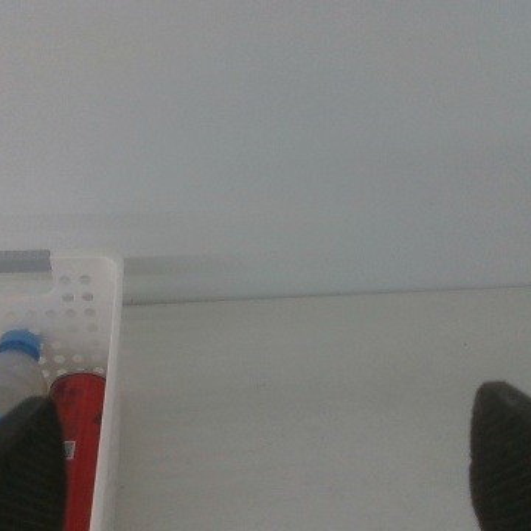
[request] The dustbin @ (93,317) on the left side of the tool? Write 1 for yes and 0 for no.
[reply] 1
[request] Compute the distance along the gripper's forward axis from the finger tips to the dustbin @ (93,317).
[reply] Looks like 38.6 cm.
